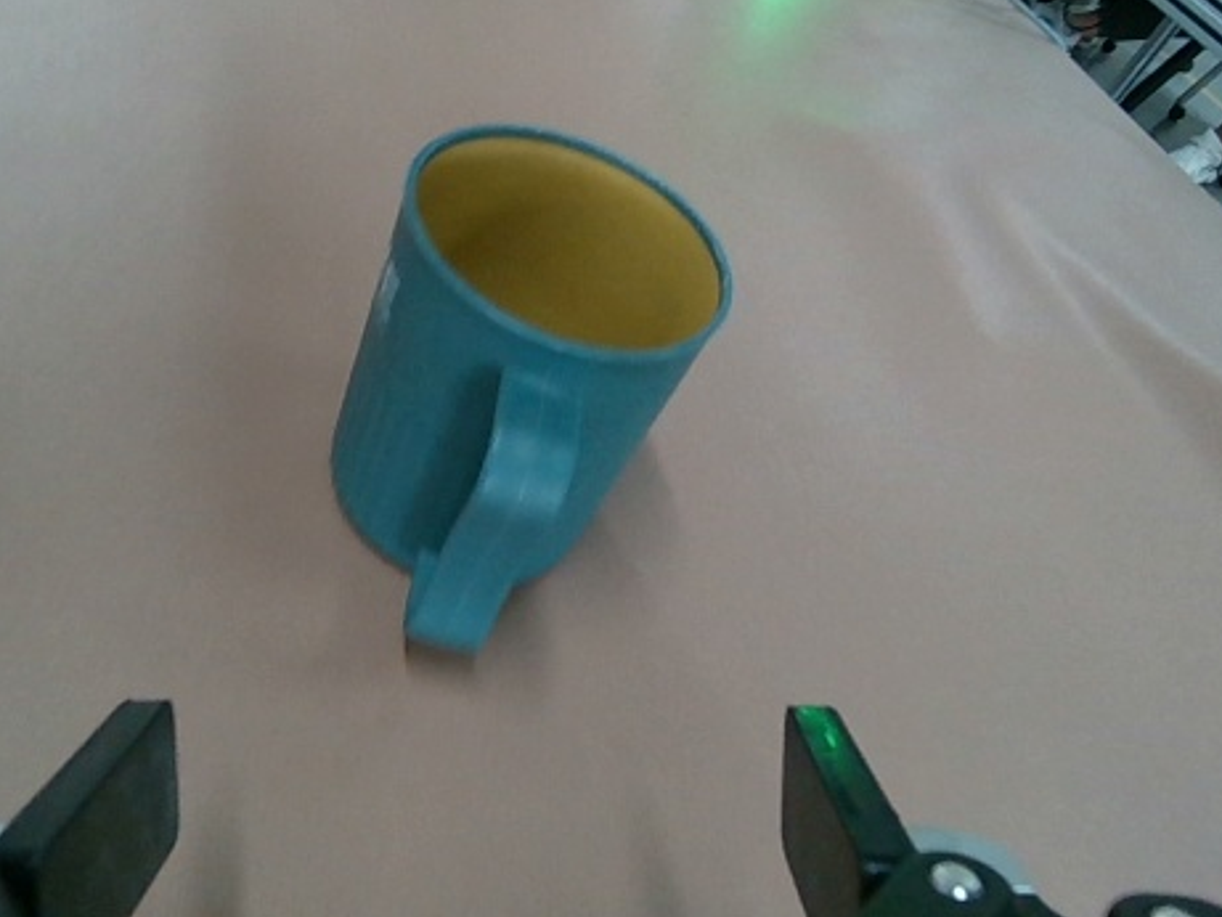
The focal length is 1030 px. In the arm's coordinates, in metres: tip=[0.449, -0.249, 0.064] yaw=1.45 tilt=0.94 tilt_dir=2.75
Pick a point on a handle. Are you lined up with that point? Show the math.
Handle: pixel (462, 587)
Where the gripper would land if it went straight down: (385, 878)
Gap right in the picture ≈ 0.005 m
Gap up in the picture ≈ 0.050 m
Picture right, in the arm's axes = (cos(yaw), sin(yaw)) = (cos(1.45), sin(1.45)) = (0.121, 0.993)
Picture up, in the arm's axes = (-sin(yaw), cos(yaw)) = (-0.993, 0.121)
Move = gap right × picture right + gap up × picture up = 0.005 × (0.121, 0.993) + 0.050 × (-0.993, 0.121) = (-0.049, 0.011) m
Target = tip + move = (0.449, -0.249) + (-0.049, 0.011) = (0.400, -0.238) m
Length of the move = √((-0.049)² + 0.011²) = 0.050 m
Lined up (within 0.02 m)? 0.050 ≥ 0.02, so no
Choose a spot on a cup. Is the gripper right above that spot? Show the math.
Cup: pixel (555, 284)
Where the gripper would land if it went straight down: (385, 878)
Gap right in the picture ≈ 0.024 m
Gap up in the picture ≈ 0.143 m
Picture right, in the arm's axes = (cos(yaw), sin(yaw)) = (cos(1.45), sin(1.45)) = (0.121, 0.993)
Picture up, in the arm's axes = (-sin(yaw), cos(yaw)) = (-0.993, 0.121)
Move = gap right × picture right + gap up × picture up = 0.024 × (0.121, 0.993) + 0.143 × (-0.993, 0.121) = (-0.139, 0.041) m
Target = tip + move = (0.449, -0.249) + (-0.139, 0.041) = (0.310, -0.208) m
Length of the move = √((-0.139)² + 0.041²) = 0.145 m
Lined up (within 0.02 m)? 0.145 ≥ 0.02, so no
